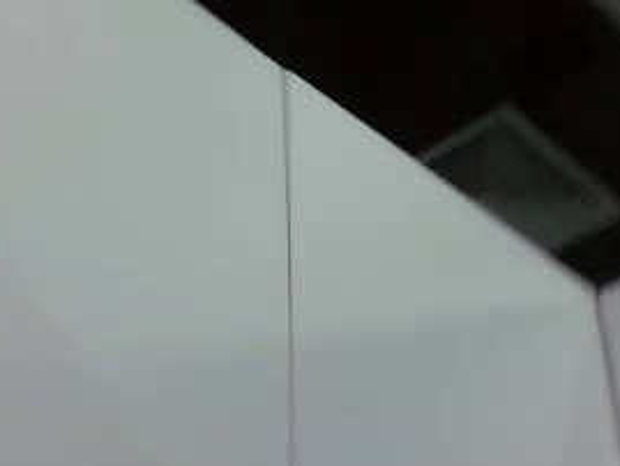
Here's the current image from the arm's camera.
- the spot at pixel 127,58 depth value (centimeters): 80.3
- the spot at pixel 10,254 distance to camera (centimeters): 66.6
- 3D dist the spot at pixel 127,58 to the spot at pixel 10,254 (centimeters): 18.0
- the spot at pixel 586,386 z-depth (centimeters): 105.2
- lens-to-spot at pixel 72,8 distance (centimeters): 78.5
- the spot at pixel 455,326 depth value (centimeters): 94.7
